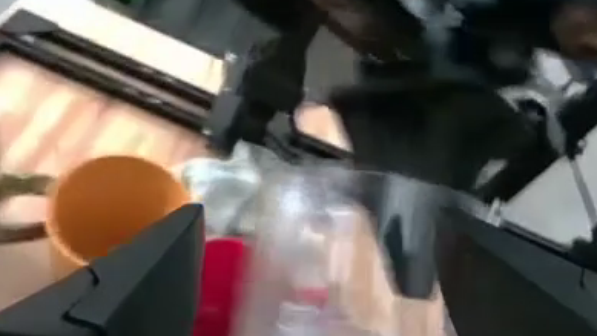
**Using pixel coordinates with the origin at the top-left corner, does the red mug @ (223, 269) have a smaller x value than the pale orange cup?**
No.

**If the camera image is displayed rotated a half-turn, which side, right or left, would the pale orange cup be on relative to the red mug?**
Right.

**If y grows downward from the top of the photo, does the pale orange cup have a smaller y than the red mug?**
Yes.

